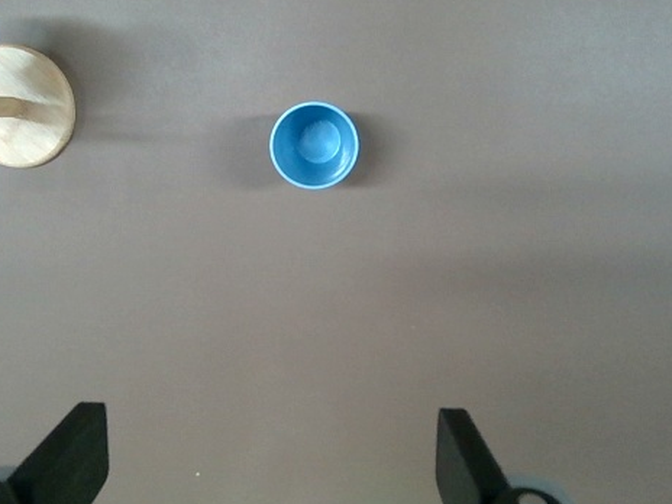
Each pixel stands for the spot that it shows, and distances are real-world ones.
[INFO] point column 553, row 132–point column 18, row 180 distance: 59.0 centimetres
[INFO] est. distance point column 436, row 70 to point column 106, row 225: 40.0 centimetres
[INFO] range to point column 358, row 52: 57.6 centimetres
